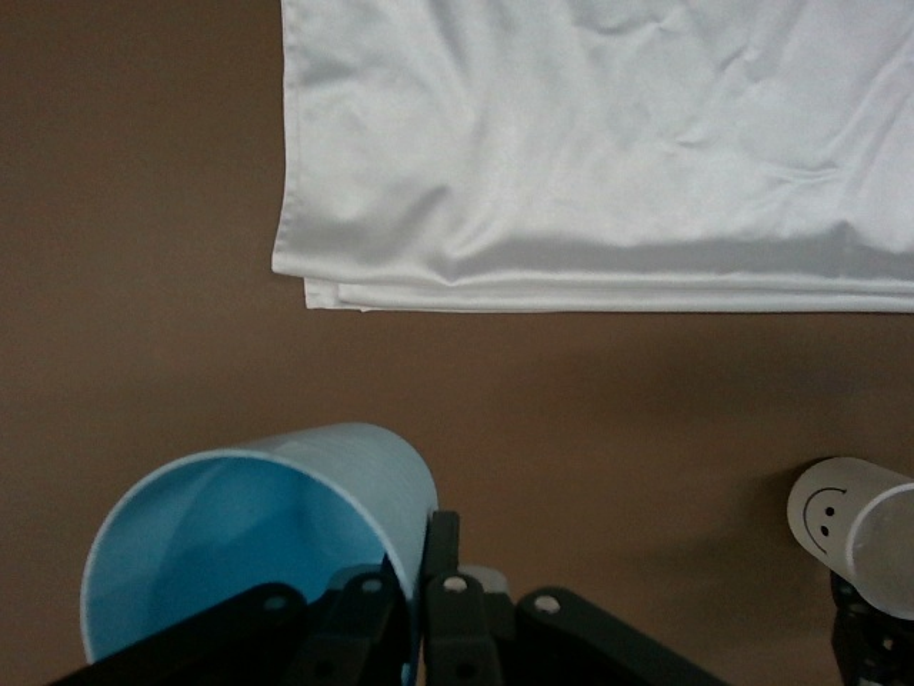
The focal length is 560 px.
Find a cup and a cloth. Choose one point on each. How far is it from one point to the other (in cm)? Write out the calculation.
Cup: at (293, 508), depth ≈ 19.4 cm
Cloth: at (519, 156), depth ≈ 42.5 cm
Offset across the image ≈ 22.8 cm
Depth offset = 42.5 - 19.4 = 23.1 cm
Total distance = √(offset across the image² + depth offset²) = √(22.8² + 23.1²) = 32.5 cm
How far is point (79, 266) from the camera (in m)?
0.458
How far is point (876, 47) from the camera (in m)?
0.403
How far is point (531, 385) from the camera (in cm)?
45.4
